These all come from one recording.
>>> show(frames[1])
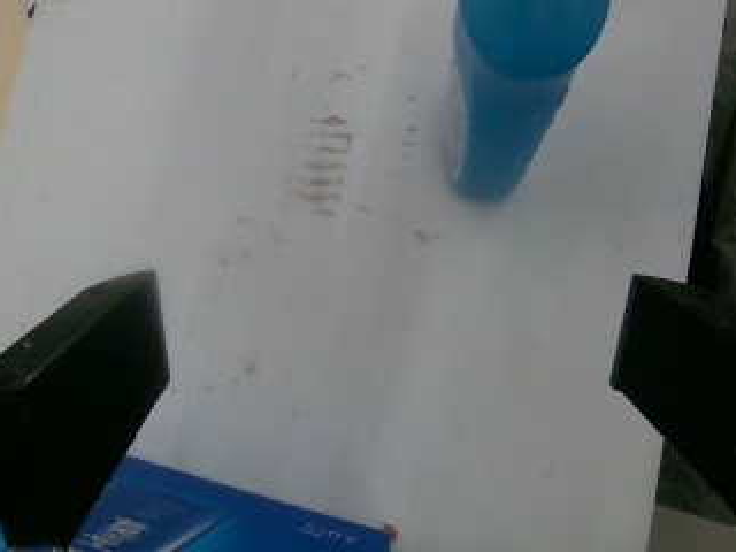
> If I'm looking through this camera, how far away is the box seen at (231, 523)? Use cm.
27.0
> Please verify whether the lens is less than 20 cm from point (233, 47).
no
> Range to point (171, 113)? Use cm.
36.3
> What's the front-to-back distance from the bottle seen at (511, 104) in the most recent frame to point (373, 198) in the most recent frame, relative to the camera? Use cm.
13.6
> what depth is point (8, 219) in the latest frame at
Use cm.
36.5
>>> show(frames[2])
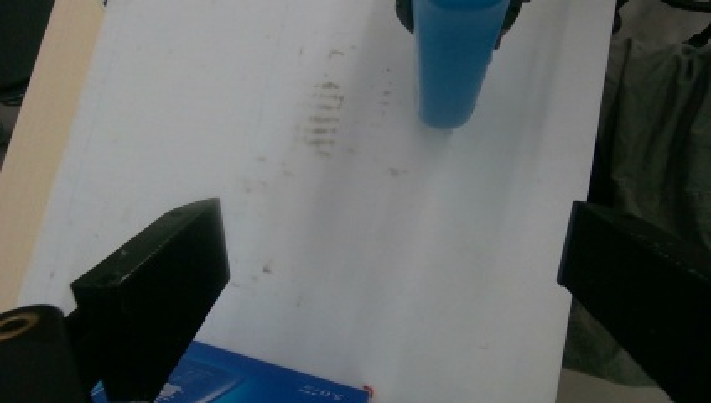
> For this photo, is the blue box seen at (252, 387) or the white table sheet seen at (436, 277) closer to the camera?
blue box
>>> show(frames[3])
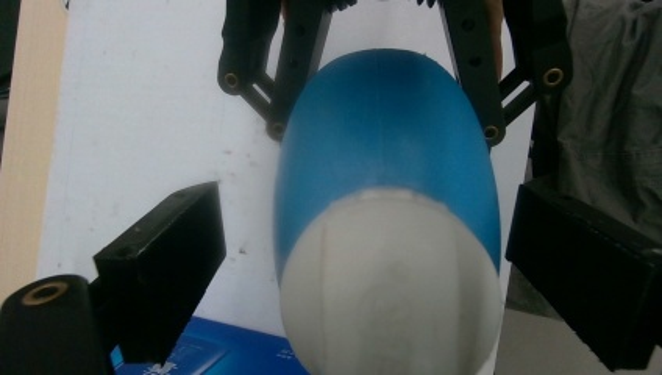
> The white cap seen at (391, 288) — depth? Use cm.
5.0
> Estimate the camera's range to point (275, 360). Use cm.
29.5
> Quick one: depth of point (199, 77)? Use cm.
35.7
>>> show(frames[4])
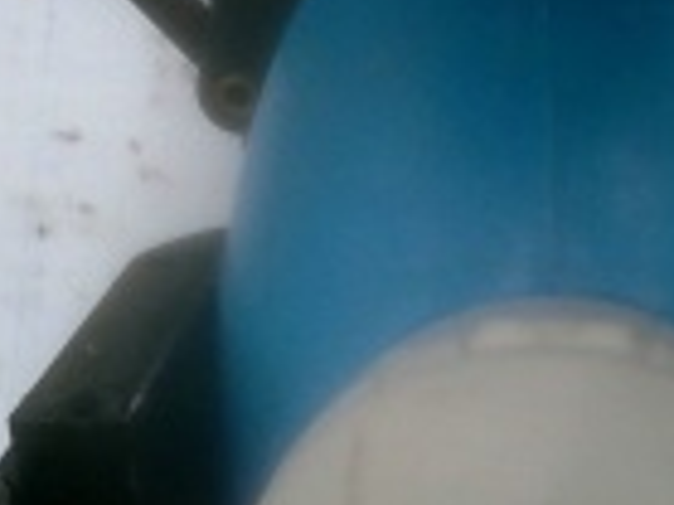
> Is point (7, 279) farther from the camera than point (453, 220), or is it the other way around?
point (7, 279)
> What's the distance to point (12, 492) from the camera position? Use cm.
7.4
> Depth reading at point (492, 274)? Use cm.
6.4
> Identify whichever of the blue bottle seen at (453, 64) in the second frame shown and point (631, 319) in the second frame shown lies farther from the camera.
blue bottle seen at (453, 64) in the second frame shown
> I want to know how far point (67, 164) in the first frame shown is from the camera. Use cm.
36.6
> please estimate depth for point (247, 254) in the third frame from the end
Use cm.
33.3
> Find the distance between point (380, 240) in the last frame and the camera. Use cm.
6.8
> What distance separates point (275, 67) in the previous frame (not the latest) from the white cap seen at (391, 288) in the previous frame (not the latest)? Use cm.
32.9
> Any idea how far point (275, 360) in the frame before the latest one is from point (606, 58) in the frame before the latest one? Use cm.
49.9
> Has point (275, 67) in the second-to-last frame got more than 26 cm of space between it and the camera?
yes
